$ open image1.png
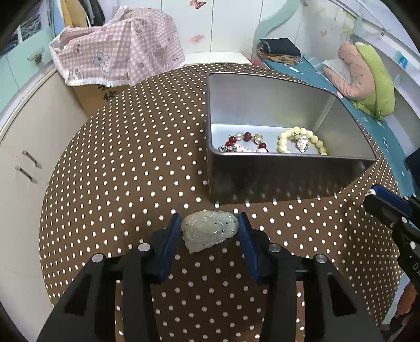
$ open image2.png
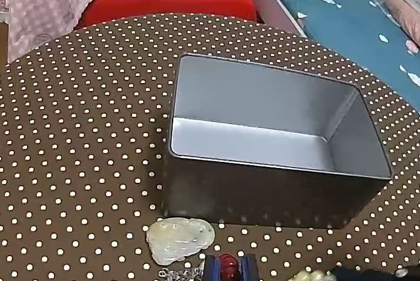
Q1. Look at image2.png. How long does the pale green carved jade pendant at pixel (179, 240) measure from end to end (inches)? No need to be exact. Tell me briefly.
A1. 2 inches or so.

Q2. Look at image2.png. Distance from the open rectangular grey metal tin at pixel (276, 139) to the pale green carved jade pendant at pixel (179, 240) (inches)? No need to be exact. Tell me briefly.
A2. Around 5 inches, point to point.

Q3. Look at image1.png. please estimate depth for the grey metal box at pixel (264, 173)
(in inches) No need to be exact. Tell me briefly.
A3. Estimated at 4 inches.

